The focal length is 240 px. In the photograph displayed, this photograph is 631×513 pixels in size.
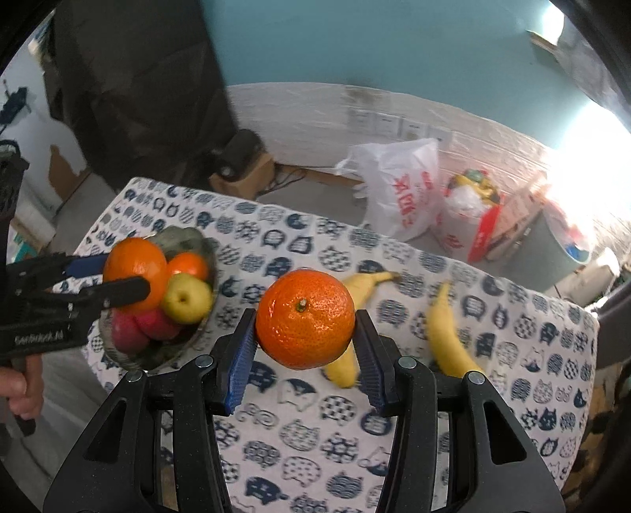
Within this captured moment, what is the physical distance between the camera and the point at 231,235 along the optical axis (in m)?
0.383

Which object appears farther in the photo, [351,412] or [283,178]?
[283,178]

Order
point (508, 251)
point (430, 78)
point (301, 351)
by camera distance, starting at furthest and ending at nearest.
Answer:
point (508, 251) → point (430, 78) → point (301, 351)

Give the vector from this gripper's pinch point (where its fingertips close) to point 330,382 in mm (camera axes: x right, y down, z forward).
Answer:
(28, 107, 120)

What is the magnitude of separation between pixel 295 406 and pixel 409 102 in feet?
2.509

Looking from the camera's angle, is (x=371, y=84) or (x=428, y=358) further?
(x=371, y=84)

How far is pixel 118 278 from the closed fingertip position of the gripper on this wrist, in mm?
142

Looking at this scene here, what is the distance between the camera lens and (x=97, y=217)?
1.170 m

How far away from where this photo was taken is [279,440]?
21.3 cm

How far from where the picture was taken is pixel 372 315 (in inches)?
11.33

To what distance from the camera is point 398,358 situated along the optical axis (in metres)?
0.075

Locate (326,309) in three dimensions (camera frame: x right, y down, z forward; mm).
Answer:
(8, 22, 96)

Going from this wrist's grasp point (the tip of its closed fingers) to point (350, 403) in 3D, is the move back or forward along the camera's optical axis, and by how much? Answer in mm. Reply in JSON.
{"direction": "forward", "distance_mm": 106}

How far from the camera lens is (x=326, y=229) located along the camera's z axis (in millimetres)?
343

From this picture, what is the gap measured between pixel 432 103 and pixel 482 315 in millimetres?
595

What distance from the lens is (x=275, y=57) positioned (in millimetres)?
601

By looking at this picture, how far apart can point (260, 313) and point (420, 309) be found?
24.9cm

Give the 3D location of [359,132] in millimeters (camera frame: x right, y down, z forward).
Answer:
(182, -414, 729)

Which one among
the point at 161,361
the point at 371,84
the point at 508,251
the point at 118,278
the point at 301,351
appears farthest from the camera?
the point at 508,251

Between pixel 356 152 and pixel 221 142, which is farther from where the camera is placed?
pixel 221 142

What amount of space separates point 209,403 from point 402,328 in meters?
0.267

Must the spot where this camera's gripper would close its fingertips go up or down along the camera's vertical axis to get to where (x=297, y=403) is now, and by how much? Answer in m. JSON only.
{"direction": "down", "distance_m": 0.129}

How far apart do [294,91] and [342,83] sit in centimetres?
18.1

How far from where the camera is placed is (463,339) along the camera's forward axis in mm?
252

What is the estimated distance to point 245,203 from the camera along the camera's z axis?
1.319 feet

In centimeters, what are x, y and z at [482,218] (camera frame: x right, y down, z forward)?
(44.9, -9.3, 48.9)

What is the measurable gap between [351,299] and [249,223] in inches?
11.99
